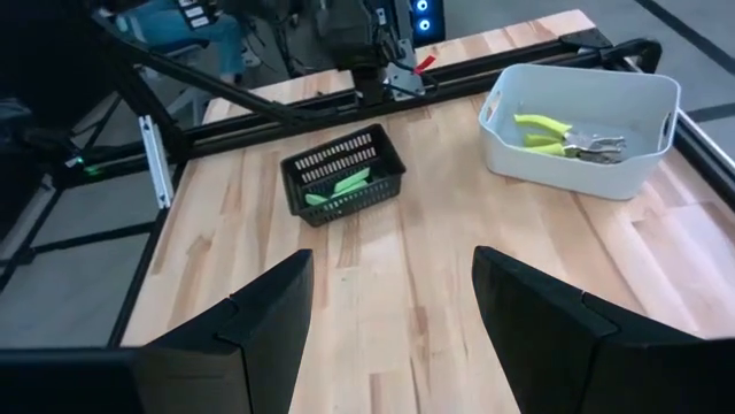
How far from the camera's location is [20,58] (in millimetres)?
2413

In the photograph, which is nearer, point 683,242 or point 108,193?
point 683,242

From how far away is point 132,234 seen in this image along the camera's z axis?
187.3 centimetres

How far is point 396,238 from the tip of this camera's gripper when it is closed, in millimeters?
366

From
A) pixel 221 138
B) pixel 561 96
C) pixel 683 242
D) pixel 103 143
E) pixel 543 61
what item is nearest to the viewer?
pixel 683 242

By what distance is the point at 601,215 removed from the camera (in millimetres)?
426

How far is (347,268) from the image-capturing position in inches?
18.22

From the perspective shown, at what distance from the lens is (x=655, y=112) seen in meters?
0.438

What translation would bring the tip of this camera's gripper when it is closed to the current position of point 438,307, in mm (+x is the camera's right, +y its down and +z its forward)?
(67, 91, 295)

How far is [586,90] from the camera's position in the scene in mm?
477

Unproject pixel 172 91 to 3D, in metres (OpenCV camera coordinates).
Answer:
(-1.290, -0.763, 2.473)

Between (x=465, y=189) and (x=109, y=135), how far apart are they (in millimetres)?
2941

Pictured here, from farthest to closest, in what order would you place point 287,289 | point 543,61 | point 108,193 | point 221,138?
point 108,193 > point 221,138 > point 543,61 > point 287,289

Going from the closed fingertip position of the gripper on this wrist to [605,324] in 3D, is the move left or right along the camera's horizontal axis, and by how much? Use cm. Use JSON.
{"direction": "right", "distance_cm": 3.0}

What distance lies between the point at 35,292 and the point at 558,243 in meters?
2.289

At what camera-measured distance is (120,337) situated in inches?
18.75

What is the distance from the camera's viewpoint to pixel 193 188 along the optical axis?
2.087 ft

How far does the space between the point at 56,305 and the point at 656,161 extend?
220.7cm

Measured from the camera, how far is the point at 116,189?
216.6 cm

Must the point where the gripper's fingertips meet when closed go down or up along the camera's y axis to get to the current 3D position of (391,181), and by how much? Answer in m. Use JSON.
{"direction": "up", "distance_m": 0.051}

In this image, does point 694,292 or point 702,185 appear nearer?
point 694,292

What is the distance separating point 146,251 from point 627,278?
2.067 feet

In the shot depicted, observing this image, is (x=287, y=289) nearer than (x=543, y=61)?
Yes

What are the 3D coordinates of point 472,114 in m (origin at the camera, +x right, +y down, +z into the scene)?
(0.167, -0.144, 0.586)

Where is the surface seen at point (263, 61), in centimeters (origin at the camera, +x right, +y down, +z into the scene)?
(-55.6, -78.0, 201.2)

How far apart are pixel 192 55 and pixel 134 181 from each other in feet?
2.706

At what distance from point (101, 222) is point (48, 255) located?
0.956 ft
